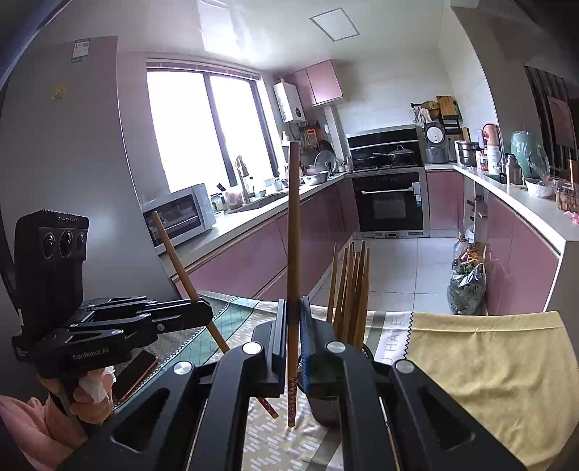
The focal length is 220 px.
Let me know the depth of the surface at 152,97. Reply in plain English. From the viewpoint of this photo, the surface at 152,97 is 111.5 centimetres away.
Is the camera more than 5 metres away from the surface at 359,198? No
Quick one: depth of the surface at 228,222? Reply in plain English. In this image, the depth of the surface at 228,222 is roughly 120.4 centimetres.
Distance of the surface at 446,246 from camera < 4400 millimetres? Yes
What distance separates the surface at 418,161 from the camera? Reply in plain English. The surface at 418,161 sits 200.1 centimetres from the camera.
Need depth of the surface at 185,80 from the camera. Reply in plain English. Looking through the camera, the surface at 185,80 is about 134.1 centimetres away.
